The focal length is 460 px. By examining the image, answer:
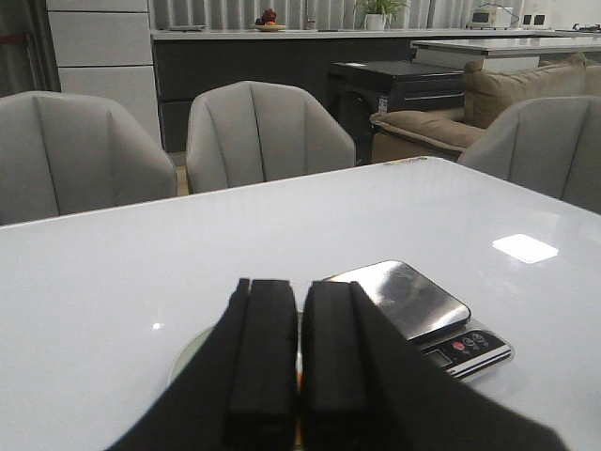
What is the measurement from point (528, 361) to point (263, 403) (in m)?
0.517

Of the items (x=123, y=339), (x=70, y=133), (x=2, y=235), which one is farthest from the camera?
(x=70, y=133)

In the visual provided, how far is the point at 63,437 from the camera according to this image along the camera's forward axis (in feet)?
1.331

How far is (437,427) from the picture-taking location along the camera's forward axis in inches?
2.49

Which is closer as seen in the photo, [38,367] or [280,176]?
[38,367]

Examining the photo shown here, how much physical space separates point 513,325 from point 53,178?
38.71 inches

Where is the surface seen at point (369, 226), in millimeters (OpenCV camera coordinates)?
(120, 39, 808)

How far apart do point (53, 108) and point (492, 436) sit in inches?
46.20

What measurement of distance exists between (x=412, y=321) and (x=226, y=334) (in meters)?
0.447

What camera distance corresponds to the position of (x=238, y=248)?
0.726 metres

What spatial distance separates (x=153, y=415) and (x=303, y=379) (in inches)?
1.14

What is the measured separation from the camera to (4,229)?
0.775 meters

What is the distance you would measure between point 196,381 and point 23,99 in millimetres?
1158

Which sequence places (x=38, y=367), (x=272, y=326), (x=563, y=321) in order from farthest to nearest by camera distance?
(x=563, y=321) > (x=38, y=367) > (x=272, y=326)

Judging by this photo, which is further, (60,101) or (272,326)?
(60,101)

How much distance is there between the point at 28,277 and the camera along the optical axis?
2.110 feet

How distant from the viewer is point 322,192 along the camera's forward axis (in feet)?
3.131

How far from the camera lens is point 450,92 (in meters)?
2.191

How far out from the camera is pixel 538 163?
1.175 m

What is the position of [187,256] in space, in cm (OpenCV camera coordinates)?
(-17.3, 8.0, 70.2)

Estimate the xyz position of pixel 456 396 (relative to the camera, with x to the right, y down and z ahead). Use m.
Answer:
(0.023, 0.029, 0.069)

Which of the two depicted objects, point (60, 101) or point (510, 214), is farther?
point (60, 101)

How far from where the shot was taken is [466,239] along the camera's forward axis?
0.767 m
